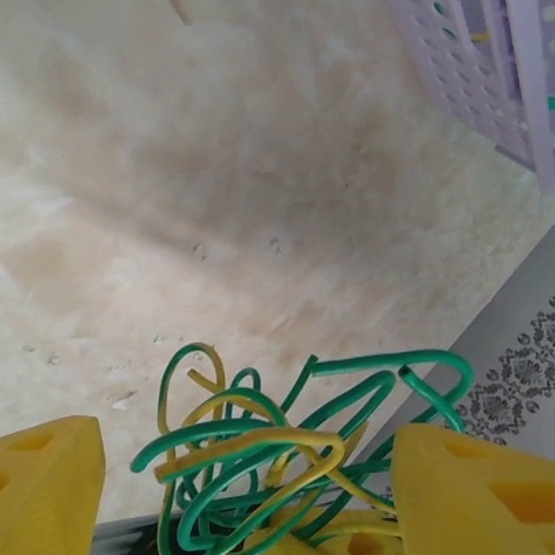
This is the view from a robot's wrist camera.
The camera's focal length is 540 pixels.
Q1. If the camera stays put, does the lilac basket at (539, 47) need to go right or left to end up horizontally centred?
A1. Left.

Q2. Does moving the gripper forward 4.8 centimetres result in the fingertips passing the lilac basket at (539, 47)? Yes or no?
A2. No.

